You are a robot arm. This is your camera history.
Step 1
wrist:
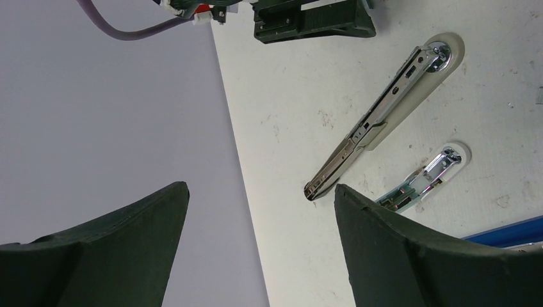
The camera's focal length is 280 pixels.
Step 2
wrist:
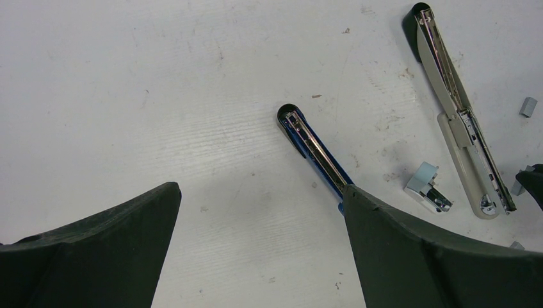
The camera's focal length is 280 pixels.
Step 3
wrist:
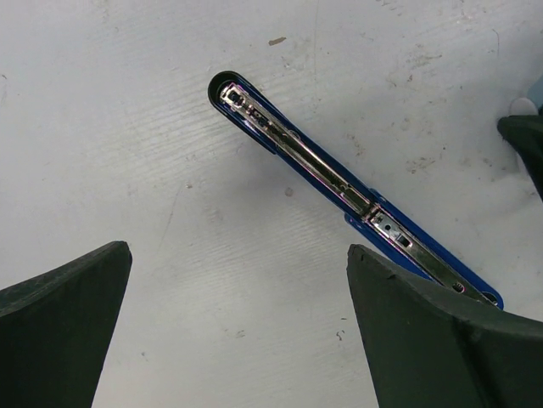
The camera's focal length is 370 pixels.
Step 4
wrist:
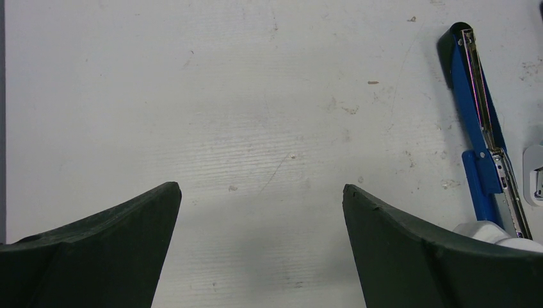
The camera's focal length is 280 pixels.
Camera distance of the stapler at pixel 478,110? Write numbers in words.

twenty-nine centimetres

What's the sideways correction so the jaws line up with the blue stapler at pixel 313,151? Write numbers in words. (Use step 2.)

right five centimetres

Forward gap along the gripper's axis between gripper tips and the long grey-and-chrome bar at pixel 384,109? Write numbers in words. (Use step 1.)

fifteen centimetres

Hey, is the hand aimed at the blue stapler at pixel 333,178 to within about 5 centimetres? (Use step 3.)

no

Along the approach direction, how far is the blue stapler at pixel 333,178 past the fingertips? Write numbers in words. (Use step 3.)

ten centimetres

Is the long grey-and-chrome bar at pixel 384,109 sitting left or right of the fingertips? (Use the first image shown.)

right

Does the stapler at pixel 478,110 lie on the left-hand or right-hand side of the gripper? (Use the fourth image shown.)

right

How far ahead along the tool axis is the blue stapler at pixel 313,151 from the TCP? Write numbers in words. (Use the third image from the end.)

thirteen centimetres

